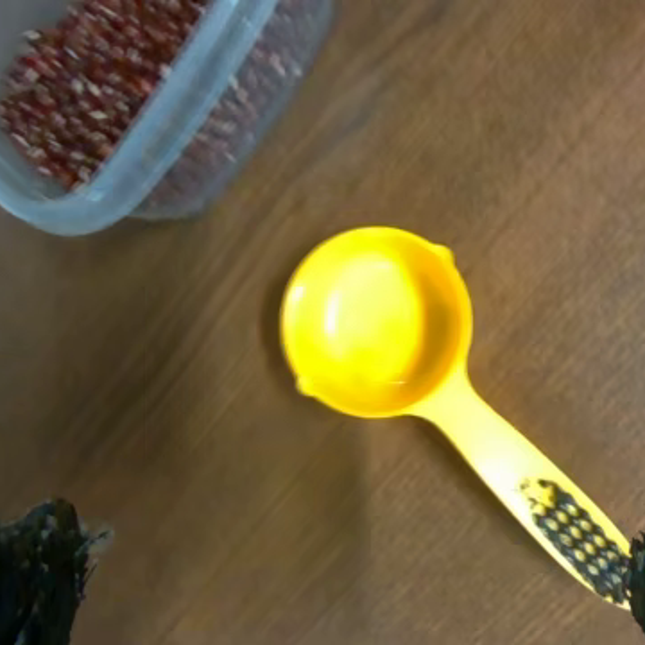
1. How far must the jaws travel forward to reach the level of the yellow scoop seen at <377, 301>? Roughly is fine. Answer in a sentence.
Along where the gripper points, the separation between its tips and the yellow scoop seen at <377, 301> is 13cm.
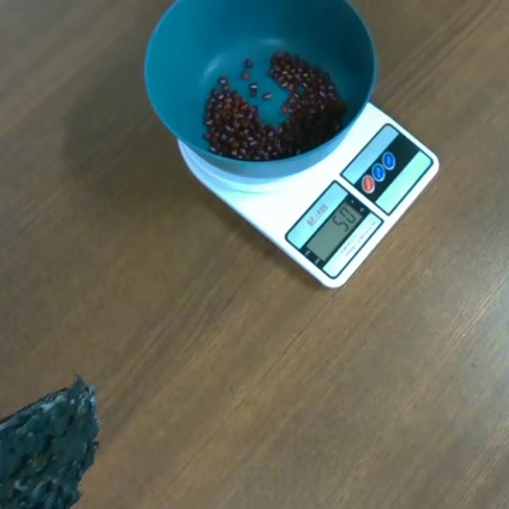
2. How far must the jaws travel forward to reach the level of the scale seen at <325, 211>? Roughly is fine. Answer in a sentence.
Along where the gripper points, the separation between its tips and the scale seen at <325, 211> is 30cm.
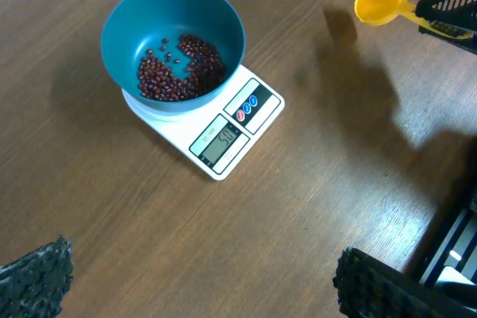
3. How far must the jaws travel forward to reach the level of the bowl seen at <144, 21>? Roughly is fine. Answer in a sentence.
Along where the gripper points, the separation between its tips and the bowl seen at <144, 21> is 36cm.
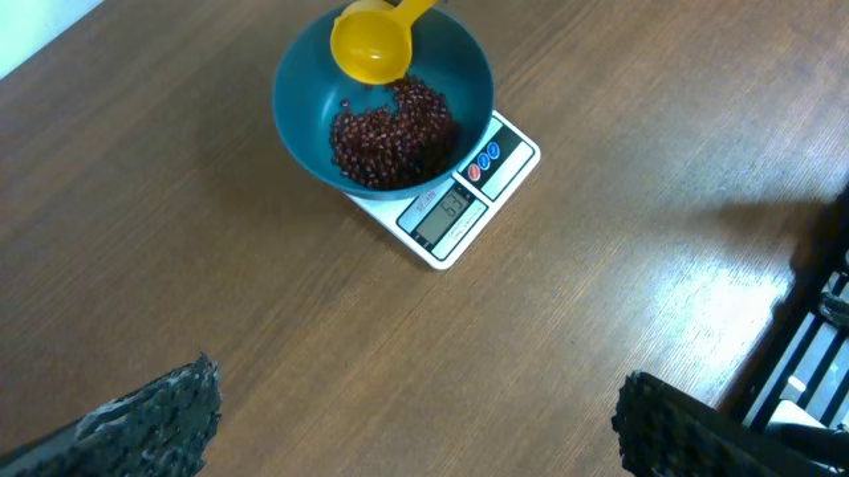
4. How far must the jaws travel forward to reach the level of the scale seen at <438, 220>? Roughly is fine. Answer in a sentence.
Along where the gripper points, the separation between its tips and the scale seen at <438, 220> is 28cm.
